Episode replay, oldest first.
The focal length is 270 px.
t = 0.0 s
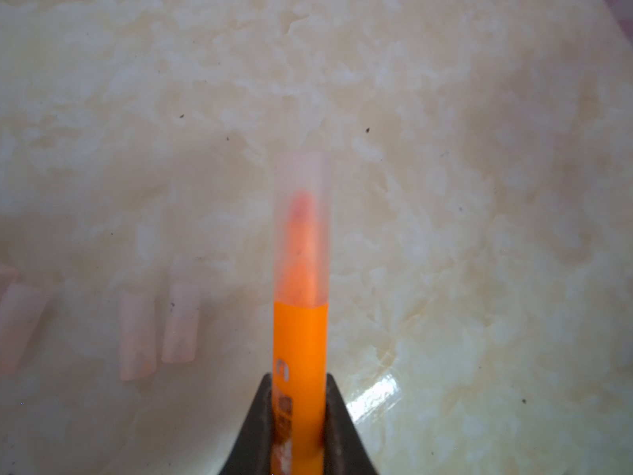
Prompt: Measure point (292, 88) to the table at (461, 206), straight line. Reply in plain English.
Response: Somewhere around 14.7 cm.

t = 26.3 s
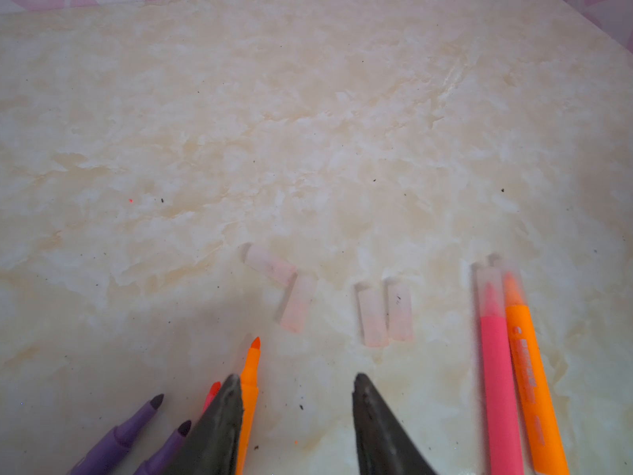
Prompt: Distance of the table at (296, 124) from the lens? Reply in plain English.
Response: Estimated at 26.6 cm.

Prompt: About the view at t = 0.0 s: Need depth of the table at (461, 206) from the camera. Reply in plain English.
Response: I'd say 20.7 cm.

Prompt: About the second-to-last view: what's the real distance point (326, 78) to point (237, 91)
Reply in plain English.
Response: The distance is about 6.6 cm.

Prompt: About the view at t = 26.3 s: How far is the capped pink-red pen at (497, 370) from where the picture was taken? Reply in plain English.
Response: 18.6 cm, roughly.

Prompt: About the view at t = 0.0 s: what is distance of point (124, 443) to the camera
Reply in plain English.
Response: It's about 11.8 cm away.

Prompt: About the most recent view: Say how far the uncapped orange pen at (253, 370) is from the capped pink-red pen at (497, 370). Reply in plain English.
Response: I'd say 16.0 cm.

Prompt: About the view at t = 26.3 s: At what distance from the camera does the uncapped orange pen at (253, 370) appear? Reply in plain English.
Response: It's 16.0 cm away.

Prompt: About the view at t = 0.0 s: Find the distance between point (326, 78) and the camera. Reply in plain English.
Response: Maybe 19.6 cm.

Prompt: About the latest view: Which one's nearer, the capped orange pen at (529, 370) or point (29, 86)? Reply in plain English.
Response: The capped orange pen at (529, 370) is nearer the lens.

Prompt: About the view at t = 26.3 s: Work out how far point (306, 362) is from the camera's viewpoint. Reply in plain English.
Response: Approximately 17.6 cm.

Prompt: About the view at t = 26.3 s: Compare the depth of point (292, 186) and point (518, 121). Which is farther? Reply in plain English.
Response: Point (518, 121) is deeper.

